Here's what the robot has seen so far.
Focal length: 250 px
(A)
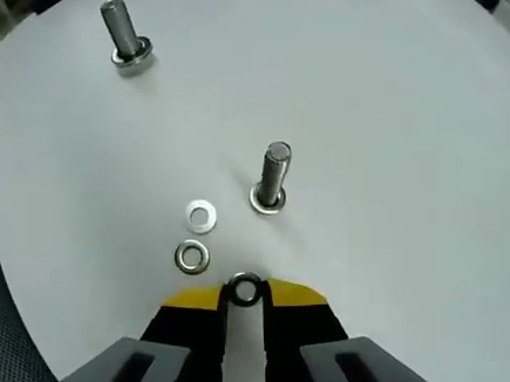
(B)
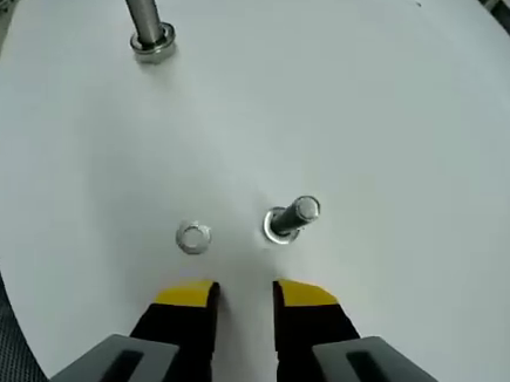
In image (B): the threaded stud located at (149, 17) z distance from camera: 142 mm
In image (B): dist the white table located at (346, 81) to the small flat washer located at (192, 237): 161 mm
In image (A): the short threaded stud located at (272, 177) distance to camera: 102 mm
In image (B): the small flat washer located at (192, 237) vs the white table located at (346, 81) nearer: the small flat washer
